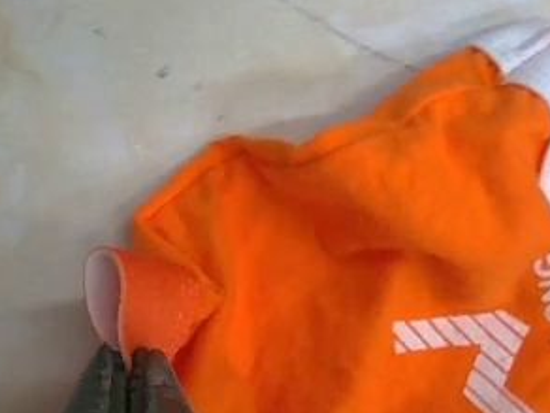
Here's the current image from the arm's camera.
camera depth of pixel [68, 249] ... 185 mm.
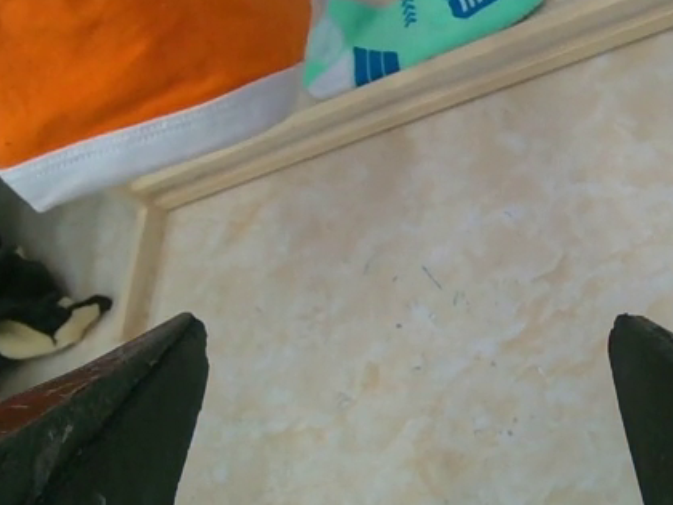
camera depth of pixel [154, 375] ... 124 mm.
